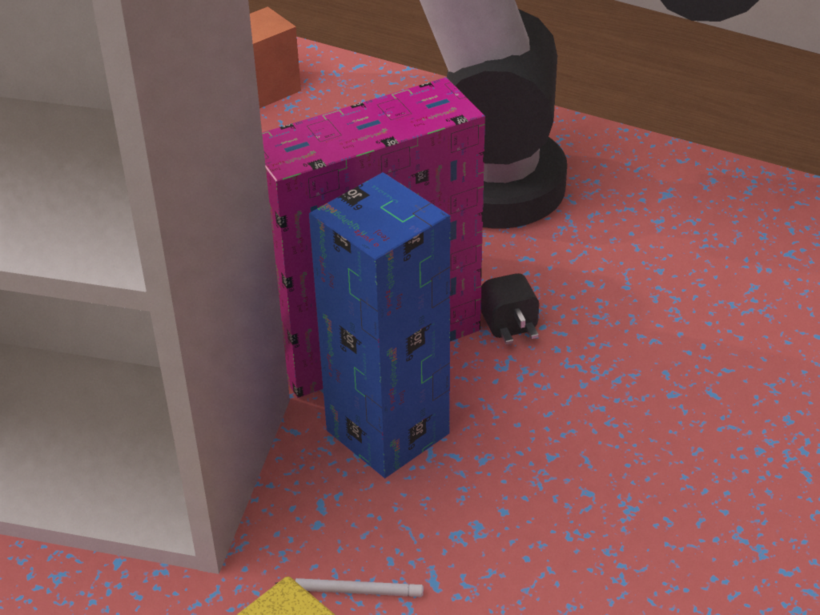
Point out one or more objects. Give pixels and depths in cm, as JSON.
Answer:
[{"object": "charger", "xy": [509, 307], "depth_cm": 116.1}]

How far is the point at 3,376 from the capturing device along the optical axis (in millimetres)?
1137

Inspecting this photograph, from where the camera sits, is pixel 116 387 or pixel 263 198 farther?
pixel 116 387

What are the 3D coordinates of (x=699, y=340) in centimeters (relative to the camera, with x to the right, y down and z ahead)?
(24.0, 2.8, 117.7)

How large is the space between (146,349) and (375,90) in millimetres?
458

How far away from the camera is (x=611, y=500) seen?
105.1 centimetres

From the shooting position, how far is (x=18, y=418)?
1.10 metres

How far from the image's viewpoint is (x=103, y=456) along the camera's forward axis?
1.07 meters

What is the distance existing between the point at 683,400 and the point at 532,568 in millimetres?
209

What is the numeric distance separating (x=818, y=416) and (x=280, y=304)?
1.407ft

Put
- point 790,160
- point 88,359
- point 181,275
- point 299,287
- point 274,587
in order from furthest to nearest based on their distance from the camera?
point 790,160 > point 88,359 > point 299,287 > point 274,587 > point 181,275

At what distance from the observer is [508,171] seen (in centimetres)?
127.9

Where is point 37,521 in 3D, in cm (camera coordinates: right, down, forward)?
(-26.9, 15.5, 102.5)

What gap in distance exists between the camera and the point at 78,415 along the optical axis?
3.621 ft

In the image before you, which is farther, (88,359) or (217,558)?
(88,359)

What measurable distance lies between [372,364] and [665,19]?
251.4 centimetres

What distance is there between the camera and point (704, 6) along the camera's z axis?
1.10m

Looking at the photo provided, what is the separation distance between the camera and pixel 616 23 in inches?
130.54
